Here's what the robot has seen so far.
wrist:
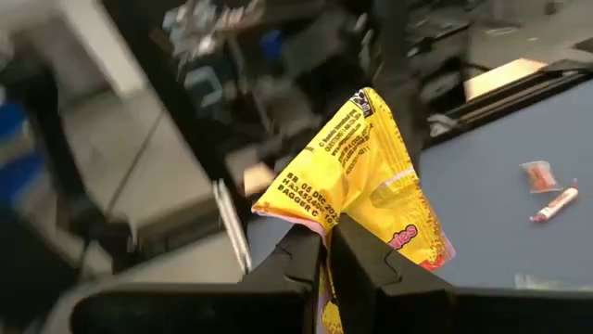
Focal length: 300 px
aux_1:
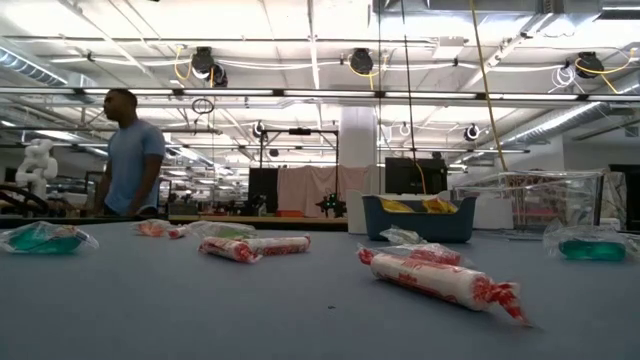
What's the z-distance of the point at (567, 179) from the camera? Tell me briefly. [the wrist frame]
Close to 415 millimetres.

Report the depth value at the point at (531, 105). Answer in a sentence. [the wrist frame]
It's 562 millimetres away.

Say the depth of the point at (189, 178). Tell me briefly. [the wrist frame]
2524 millimetres.

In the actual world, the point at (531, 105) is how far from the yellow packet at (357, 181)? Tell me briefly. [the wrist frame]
Roughly 629 millimetres in a straight line.

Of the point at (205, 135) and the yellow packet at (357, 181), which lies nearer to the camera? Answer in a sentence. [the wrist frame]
It's the yellow packet at (357, 181).

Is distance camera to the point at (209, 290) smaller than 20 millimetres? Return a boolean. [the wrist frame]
false

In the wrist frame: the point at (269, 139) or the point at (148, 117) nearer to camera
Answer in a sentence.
The point at (269, 139) is nearer the lens.

